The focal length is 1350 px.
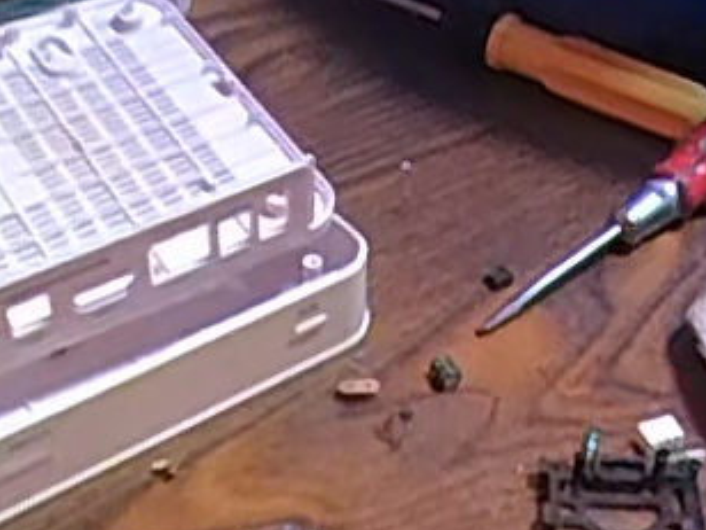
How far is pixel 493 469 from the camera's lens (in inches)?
13.07

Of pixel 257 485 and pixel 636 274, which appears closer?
pixel 257 485

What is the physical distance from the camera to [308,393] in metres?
0.350

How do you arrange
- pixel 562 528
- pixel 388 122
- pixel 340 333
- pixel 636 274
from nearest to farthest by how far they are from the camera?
pixel 562 528, pixel 340 333, pixel 636 274, pixel 388 122

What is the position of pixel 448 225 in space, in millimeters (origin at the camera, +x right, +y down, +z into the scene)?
(29, -12, 404)

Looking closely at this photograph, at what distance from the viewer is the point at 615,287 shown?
38.5 centimetres

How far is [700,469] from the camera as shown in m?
0.330

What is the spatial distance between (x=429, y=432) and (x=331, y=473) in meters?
0.028

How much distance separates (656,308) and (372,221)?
0.295 ft

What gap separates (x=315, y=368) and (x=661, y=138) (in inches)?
6.06

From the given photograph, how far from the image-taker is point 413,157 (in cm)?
42.9

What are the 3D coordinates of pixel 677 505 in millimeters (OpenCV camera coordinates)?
(78, 58, 320)

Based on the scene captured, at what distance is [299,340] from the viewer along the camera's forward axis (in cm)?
34.9

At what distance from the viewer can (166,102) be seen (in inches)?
15.38

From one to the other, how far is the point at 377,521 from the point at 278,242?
77 millimetres

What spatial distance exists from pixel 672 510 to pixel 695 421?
0.032 meters

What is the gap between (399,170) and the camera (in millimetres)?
425

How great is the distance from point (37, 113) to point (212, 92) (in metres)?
0.048

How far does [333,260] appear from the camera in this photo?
0.361m

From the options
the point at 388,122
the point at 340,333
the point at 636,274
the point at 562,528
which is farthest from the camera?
the point at 388,122

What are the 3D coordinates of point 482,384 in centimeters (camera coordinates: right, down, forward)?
(3.4, 3.1, 35.3)

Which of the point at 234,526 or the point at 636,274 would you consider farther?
the point at 636,274

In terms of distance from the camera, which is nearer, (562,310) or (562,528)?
(562,528)
